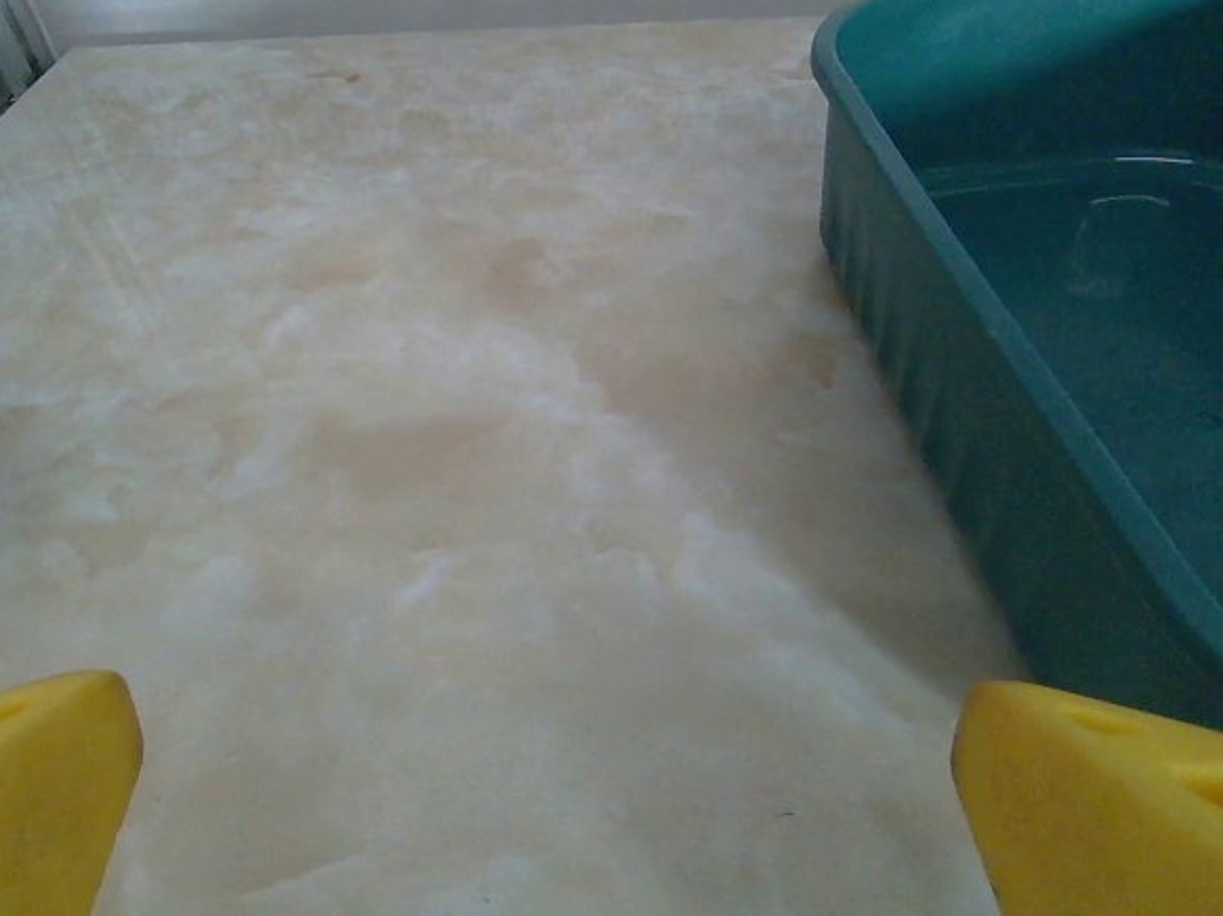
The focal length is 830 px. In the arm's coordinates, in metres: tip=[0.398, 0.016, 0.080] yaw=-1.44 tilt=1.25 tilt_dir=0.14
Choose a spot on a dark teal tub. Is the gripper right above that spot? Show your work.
Dark teal tub: pixel (1024, 190)
Where the gripper would land: (554, 897)
Error right in the image ≈ 0.154 m
Error up in the image ≈ 0.199 m
Image right, in the arm's axes = (cos(yaw), sin(yaw)) = (cos(-1.44), sin(-1.44)) = (0.130, -0.991)
Image up, in the arm's axes = (-sin(yaw), cos(yaw)) = (0.991, 0.130)
Move = error right * image right + error up * image up = 0.154 * (0.130, -0.991) + 0.199 * (0.991, 0.130) = (0.217, -0.127) m
Target = tip + move = (0.398, 0.016) + (0.217, -0.127) = (0.615, -0.111) m
Length of the move = sqrt(0.217^2 + (-0.127)^2) = 0.251 m
Lined up (within 0.02 m)? 0.251 >= 0.02, so no
